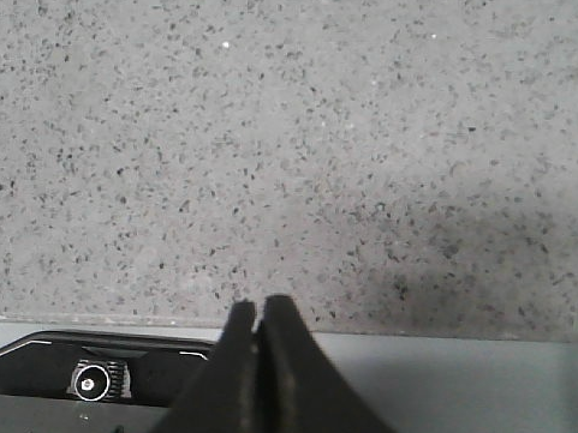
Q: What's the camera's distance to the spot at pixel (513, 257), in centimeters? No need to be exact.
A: Approximately 21 centimeters
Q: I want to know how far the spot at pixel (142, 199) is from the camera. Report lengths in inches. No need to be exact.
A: Approximately 9 inches
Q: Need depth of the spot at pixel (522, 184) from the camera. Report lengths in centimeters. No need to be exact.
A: Approximately 22 centimeters
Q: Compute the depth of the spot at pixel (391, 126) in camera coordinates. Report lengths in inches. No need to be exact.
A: Approximately 9 inches
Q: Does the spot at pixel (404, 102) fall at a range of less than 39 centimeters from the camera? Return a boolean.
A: True
